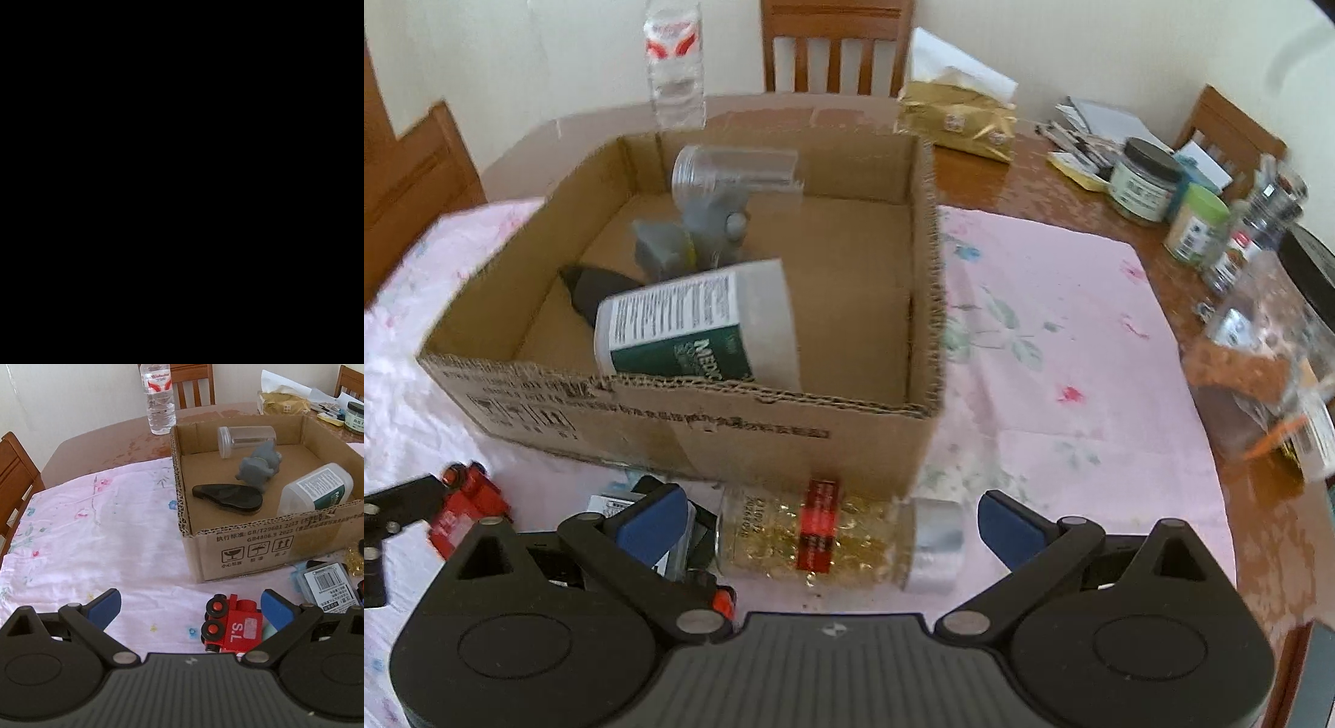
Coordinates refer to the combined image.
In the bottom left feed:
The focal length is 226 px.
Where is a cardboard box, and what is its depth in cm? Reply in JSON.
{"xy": [254, 546], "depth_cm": 18.9}
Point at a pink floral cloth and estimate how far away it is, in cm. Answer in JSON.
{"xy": [81, 546], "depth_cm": 27.1}
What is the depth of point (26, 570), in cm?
25.7
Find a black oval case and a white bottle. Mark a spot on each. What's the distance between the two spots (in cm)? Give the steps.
Black oval case: pixel (228, 498), depth ≈ 26.0 cm
White bottle: pixel (316, 490), depth ≈ 18.9 cm
Offset in the image plane ≈ 7.6 cm
Depth offset = 26.0 - 18.9 = 7.1 cm
Straight-line distance = sqrt(offset in the image plane^2 + depth offset^2) = sqrt(7.6^2 + 7.1^2) = 10.4 cm
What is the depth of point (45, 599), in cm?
22.4
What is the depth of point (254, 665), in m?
0.057
